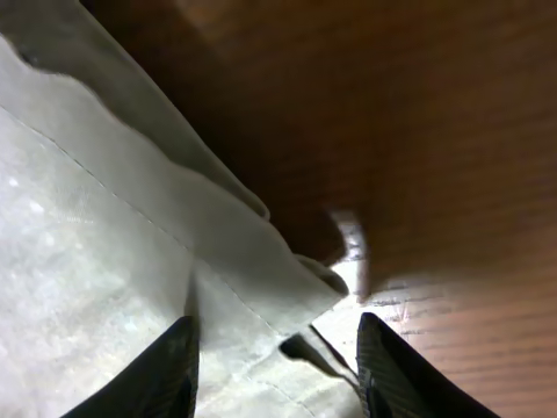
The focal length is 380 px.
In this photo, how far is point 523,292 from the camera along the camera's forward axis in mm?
96

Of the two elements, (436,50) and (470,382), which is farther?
(470,382)

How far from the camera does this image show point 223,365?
100mm

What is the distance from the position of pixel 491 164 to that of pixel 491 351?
54 millimetres

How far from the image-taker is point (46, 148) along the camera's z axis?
80mm

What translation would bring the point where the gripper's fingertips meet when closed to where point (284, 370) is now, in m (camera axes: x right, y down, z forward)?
(0.003, 0.011, 0.011)

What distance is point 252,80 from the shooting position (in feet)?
0.28

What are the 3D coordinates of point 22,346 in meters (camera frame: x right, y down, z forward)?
(-0.074, 0.040, 0.108)

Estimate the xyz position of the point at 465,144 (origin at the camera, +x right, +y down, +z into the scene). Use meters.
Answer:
(0.042, -0.014, 0.084)

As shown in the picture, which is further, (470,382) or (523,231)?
(470,382)

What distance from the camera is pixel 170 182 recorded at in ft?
0.27

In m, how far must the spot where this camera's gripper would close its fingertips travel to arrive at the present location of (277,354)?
0.008

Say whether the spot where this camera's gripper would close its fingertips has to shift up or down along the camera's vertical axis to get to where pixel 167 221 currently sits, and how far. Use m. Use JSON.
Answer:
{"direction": "up", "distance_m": 0.032}

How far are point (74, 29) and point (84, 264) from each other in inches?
2.10

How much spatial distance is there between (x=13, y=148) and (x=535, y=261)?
12.4 cm

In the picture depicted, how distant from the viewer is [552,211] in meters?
0.09

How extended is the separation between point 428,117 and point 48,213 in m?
0.09

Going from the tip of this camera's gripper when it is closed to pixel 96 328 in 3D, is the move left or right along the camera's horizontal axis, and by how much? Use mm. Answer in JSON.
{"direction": "left", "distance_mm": 48}

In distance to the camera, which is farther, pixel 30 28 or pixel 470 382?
pixel 470 382

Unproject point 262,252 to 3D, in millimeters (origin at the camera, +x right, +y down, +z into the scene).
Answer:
(-4, 10, 87)

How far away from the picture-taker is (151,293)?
0.09 m

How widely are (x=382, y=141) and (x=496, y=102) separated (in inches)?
0.96

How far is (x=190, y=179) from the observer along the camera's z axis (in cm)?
8.3

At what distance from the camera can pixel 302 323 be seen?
9.3cm

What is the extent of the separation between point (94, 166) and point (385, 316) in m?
0.08
